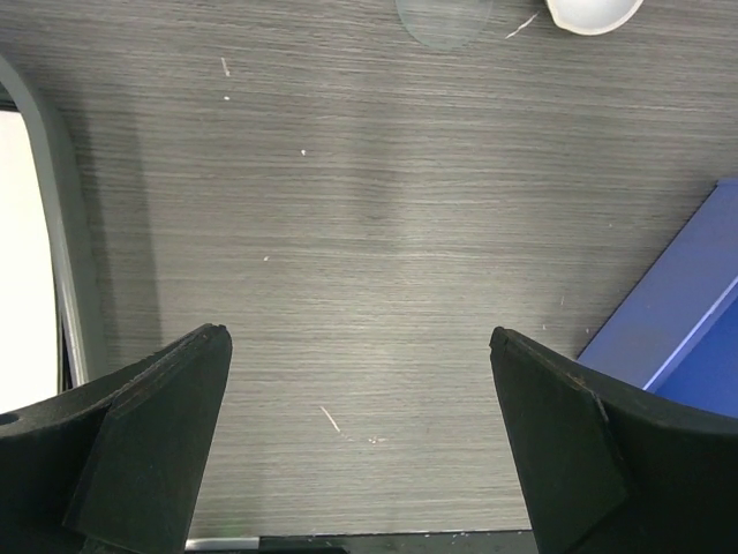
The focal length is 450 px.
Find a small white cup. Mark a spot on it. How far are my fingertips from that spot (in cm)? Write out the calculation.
Where the fingertips would meet: at (359, 335), depth ≈ 14.9 cm
Small white cup: at (590, 17), depth ≈ 27.1 cm
Forward = object depth - fingertip depth = 27.1 - 14.9 = 12.2 cm
Right of the fingertips ≈ 13.7 cm
Down from the fingertips ≈ -17.6 cm
Distance = sqrt(forward^2 + right^2 + down^2) = sqrt(12.2^2 + 13.7^2 + (-17.6)^2) = 25.4 cm
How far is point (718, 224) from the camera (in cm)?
29.4
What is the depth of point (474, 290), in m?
0.32
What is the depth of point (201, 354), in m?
0.12
